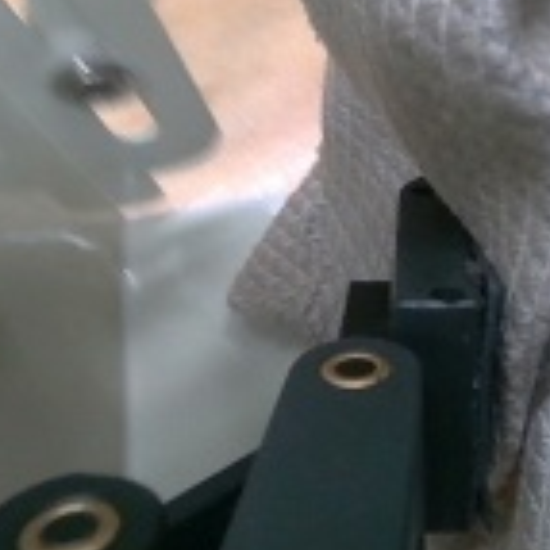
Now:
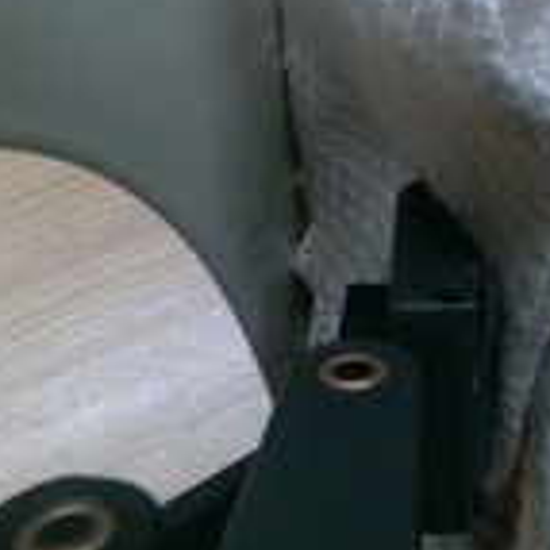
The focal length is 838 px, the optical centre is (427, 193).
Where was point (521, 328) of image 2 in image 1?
moved
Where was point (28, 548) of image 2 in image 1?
on the gripper
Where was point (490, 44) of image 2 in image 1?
moved
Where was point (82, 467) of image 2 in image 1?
out of view
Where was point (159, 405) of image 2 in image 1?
out of view
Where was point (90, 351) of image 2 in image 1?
out of view
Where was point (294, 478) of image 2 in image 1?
on the gripper
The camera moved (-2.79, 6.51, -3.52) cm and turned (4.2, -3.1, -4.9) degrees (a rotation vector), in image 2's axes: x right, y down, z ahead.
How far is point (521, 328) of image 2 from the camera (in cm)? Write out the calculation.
Match in image 1: it moved, so can't triangulate
Depth by eye ~ 8.3 cm
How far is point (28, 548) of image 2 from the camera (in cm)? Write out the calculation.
Match in image 1: it moves with the camera, so can't triangulate
Depth by eye ~ 5.6 cm
